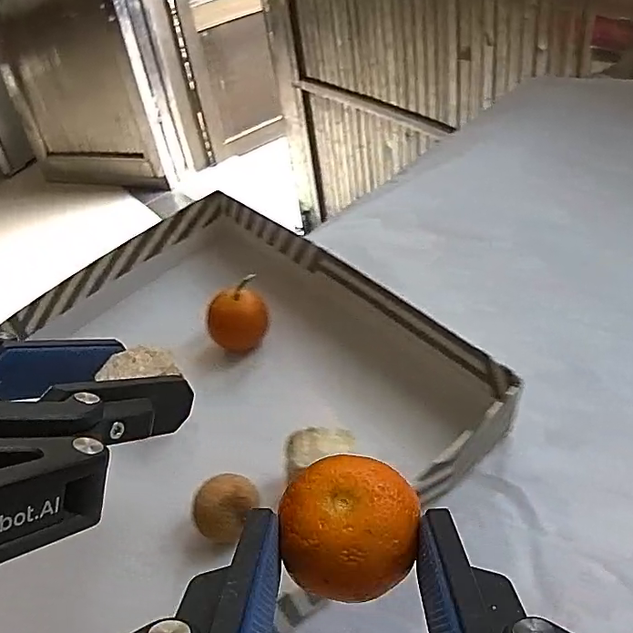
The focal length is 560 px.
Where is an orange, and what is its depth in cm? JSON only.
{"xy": [348, 540], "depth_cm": 11.0}
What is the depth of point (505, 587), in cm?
9.1
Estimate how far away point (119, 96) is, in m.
1.64
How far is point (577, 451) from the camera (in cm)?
23.1
